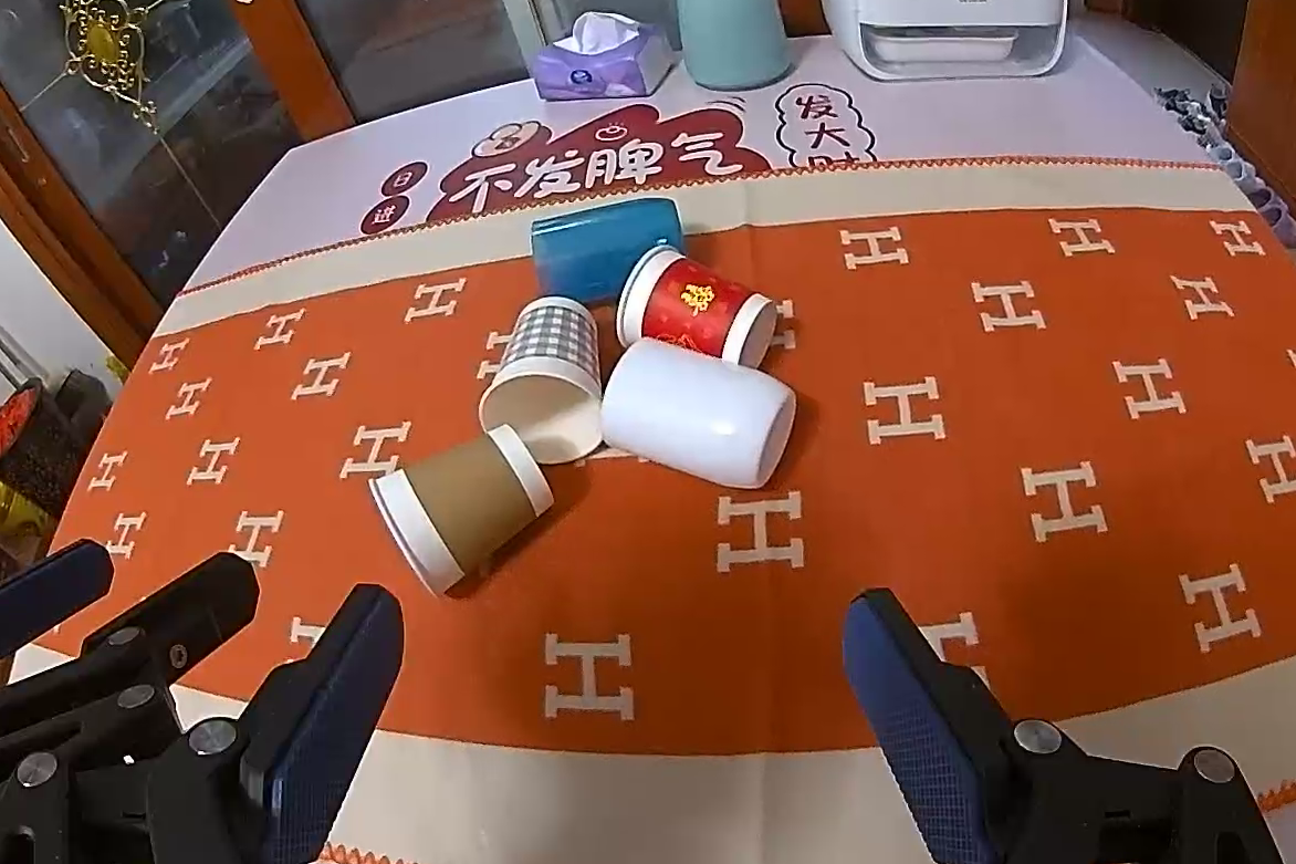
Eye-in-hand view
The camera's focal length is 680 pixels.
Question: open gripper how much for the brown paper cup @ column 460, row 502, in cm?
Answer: Around 7.9 cm, I'd say.

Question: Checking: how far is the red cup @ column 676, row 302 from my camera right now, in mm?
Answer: Approximately 509 mm.

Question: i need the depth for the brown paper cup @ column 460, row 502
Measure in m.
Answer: Roughly 0.450 m.

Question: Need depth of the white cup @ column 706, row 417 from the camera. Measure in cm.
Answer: The camera is 45.4 cm from the white cup @ column 706, row 417.

